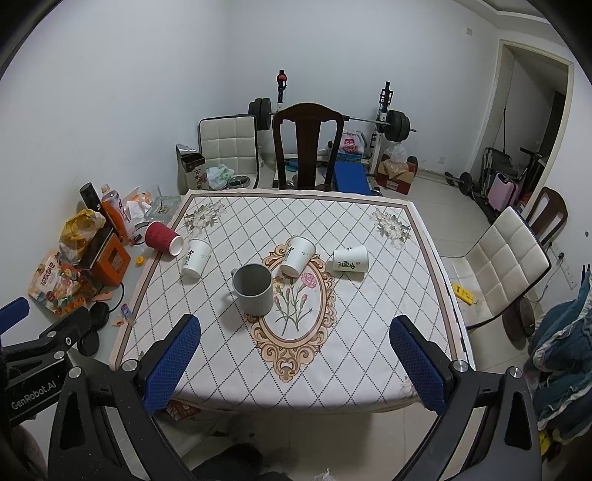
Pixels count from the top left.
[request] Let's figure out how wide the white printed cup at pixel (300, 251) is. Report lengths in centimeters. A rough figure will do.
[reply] 6 cm
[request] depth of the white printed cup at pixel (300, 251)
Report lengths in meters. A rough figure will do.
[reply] 0.58 m
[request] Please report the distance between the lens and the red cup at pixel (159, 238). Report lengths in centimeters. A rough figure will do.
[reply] 59 cm
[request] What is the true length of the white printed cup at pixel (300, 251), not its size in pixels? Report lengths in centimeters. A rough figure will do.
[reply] 11 cm
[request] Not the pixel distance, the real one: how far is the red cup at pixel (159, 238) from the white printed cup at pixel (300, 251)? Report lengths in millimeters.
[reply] 418 mm
